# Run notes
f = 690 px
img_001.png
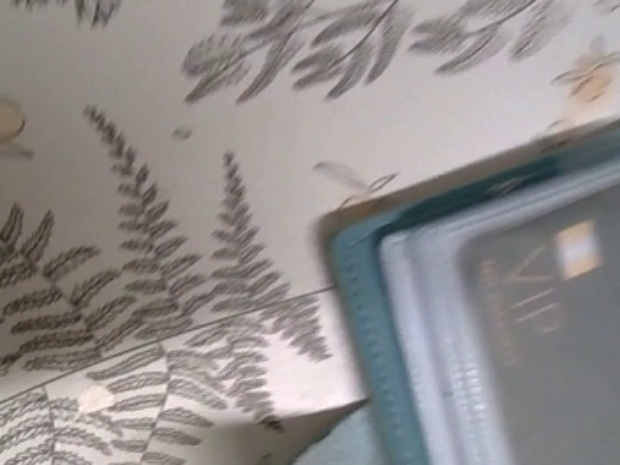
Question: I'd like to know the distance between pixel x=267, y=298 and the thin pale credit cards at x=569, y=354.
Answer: My estimate is 7.1 centimetres.

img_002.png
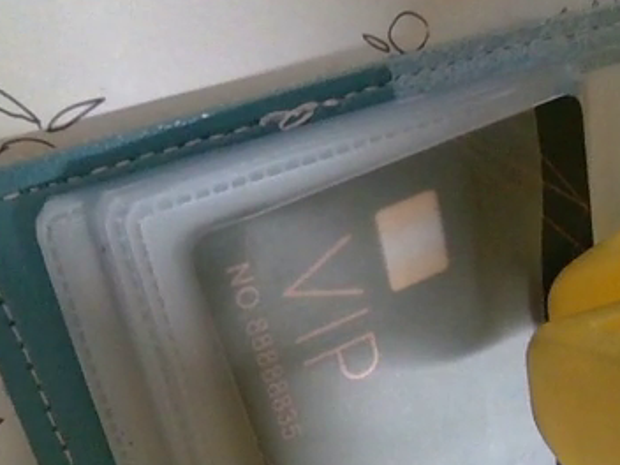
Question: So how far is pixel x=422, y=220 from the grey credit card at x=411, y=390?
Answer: Straight line: 2.3 centimetres.

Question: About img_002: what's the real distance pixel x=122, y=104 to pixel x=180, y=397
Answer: Straight line: 3.6 centimetres.

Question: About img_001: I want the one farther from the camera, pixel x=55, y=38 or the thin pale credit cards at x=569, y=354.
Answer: The thin pale credit cards at x=569, y=354 is the farther one.

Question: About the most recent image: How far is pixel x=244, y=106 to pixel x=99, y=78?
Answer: That's roughly 1.8 centimetres.

